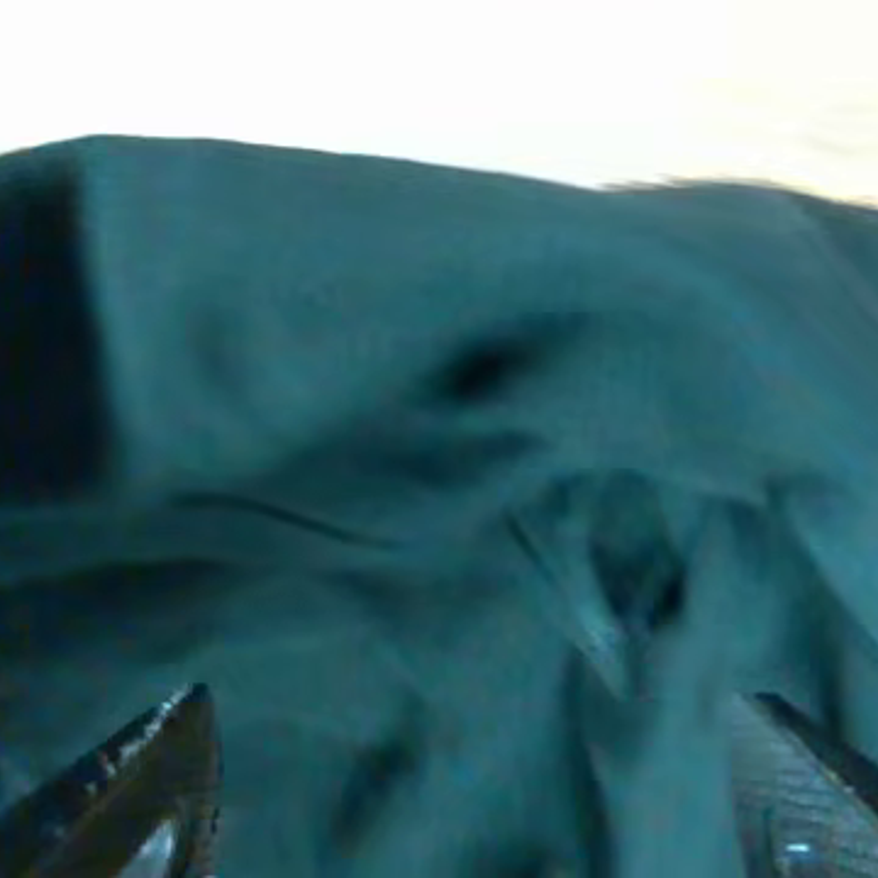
distance from fingertips to the cloth at pixel (488, 462): 4 inches
